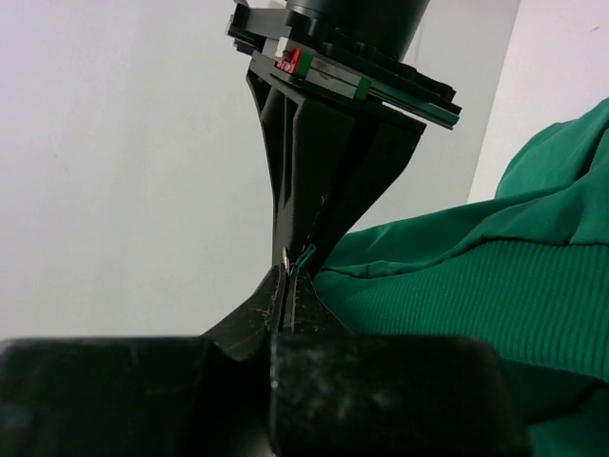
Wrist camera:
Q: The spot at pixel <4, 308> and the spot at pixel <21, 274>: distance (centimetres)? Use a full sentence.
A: The distance separating the spot at pixel <4, 308> and the spot at pixel <21, 274> is roughly 7.5 cm.
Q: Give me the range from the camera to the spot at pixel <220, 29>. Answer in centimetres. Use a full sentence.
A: The range from the camera to the spot at pixel <220, 29> is 61.5 cm.
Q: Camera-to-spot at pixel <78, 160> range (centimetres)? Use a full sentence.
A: The range from the camera to the spot at pixel <78, 160> is 65.0 cm.
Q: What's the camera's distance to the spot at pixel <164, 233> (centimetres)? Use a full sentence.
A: Looking through the camera, the spot at pixel <164, 233> is about 65.4 cm away.
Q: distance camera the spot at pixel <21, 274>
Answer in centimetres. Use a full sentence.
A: The range from the camera to the spot at pixel <21, 274> is 67.9 cm.
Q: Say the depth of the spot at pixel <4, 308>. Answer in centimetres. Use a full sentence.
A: As far as I can tell, the spot at pixel <4, 308> is 68.7 cm from the camera.
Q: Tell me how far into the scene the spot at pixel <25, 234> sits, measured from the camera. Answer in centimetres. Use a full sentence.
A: The spot at pixel <25, 234> appears at a camera distance of 67.1 cm.
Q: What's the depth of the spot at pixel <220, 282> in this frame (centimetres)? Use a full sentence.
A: From the lens, the spot at pixel <220, 282> is about 65.6 cm away.
